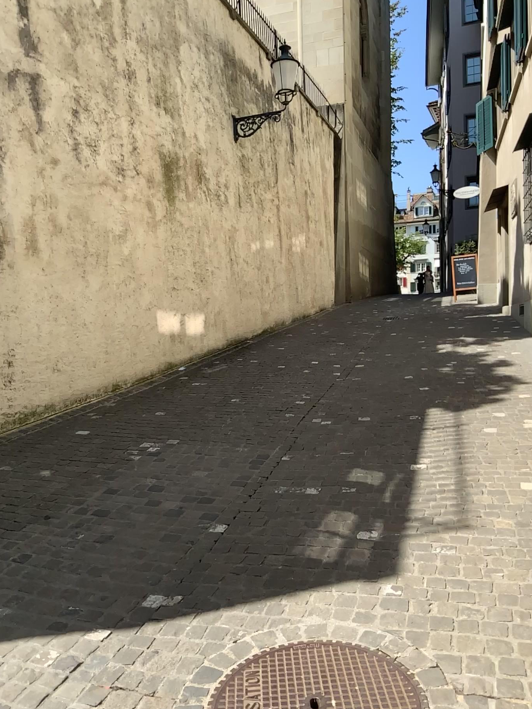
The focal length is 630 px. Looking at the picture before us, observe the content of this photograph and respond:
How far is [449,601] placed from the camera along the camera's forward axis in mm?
2605

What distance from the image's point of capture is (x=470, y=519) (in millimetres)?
3347

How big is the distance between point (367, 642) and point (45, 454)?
11.2 ft

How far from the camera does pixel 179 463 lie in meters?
4.71

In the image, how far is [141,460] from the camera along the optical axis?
15.8ft

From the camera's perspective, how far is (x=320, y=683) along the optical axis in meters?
2.19

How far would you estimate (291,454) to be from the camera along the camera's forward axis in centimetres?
477

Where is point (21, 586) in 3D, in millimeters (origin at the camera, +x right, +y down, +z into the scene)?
(-1154, 1098, 2968)

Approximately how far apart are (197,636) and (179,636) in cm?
7

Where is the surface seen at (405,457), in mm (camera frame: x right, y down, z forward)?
(989, 735, 4438)

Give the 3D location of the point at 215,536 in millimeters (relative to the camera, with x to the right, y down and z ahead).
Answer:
(-280, 1004, 3447)

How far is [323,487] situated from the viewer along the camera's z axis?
4051 millimetres

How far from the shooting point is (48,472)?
4.55m

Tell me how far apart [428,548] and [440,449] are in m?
1.55

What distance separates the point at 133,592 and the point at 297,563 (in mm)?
789

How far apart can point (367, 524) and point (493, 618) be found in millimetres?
1017

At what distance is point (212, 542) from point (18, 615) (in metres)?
1.02

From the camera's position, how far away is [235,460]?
472 centimetres
